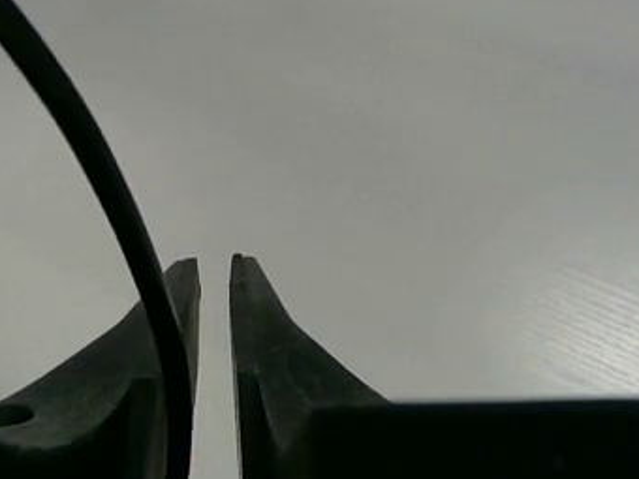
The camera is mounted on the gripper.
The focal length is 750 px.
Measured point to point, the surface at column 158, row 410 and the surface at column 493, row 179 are 0.317 meters apart.
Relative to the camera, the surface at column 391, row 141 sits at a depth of 0.402 meters.
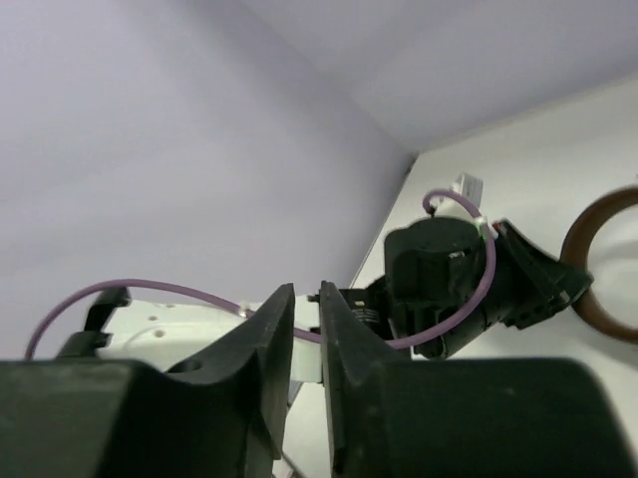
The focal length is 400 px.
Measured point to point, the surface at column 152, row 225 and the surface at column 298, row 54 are 0.487 meters apart.
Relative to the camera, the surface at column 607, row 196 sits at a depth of 0.367 meters.
